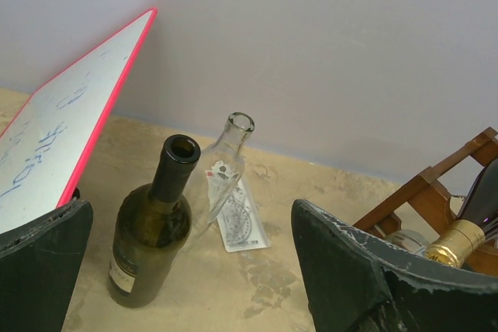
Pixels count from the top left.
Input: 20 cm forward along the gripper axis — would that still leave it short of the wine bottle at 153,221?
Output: No
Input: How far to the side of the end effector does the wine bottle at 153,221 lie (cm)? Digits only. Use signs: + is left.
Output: 4
